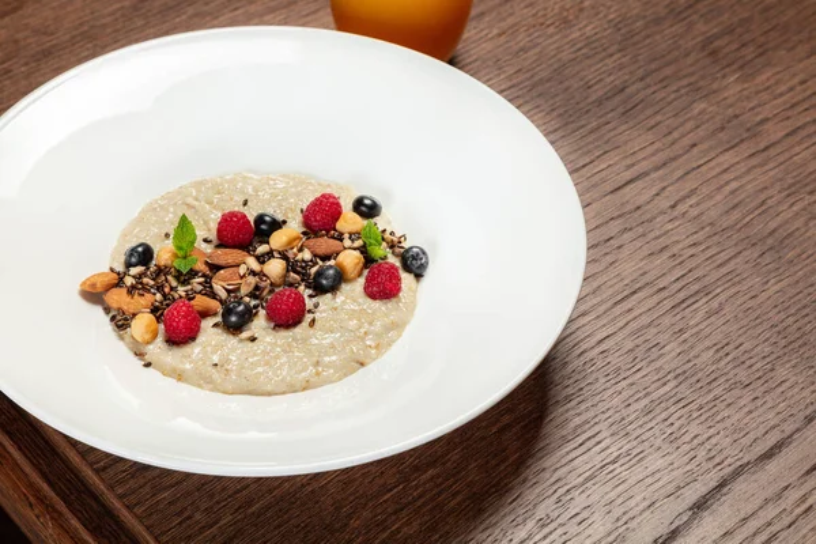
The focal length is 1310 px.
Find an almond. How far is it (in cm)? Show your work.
Pixel: (128, 301)
Endpoints: (105, 298), (153, 302)
Size in the image = √((153 − 105)² + (302 − 298)²) = 48 px
Real size ≈ 2.2 cm
Depth = focal length × real size ÷ size in the image = 1310 × 2.2 ÷ 48 = 60.0 cm
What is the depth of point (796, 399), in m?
0.610
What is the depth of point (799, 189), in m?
0.705
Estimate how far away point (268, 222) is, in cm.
64.7
